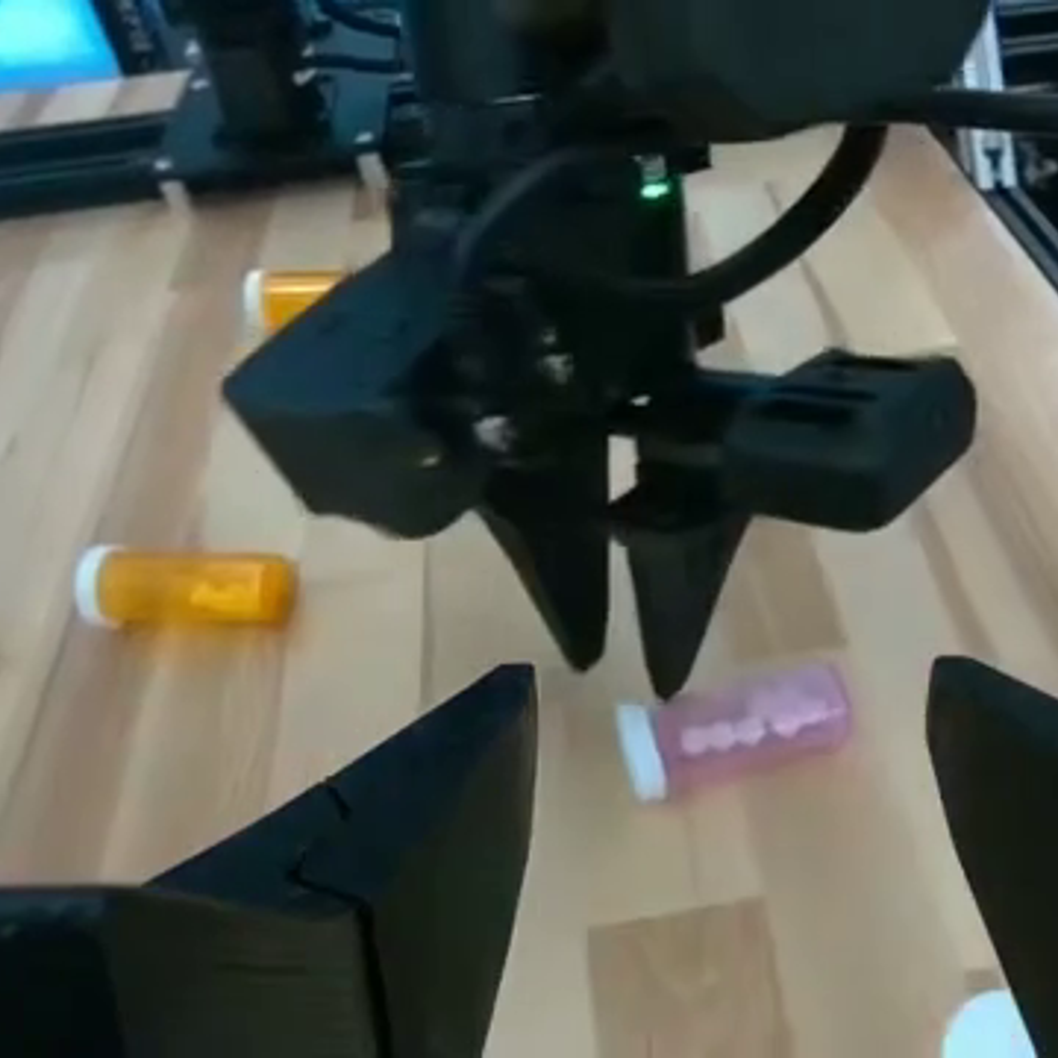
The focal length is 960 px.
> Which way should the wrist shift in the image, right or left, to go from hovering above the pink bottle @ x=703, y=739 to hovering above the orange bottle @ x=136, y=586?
left
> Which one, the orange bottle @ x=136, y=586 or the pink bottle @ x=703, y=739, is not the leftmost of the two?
the pink bottle
